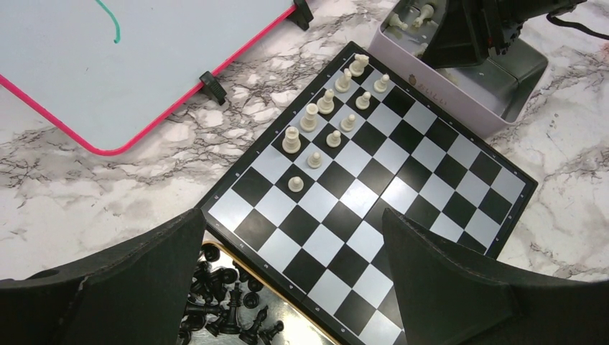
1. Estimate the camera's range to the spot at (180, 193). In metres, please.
Roughly 0.331 m
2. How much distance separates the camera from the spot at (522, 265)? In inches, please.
Roughly 13.9 in
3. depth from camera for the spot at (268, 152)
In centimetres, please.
Roughly 33.6 cm
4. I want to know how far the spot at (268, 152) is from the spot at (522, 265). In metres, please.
Roughly 0.317 m
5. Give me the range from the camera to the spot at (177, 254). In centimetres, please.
Roughly 11.5 cm
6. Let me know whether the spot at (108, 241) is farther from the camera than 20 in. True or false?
False
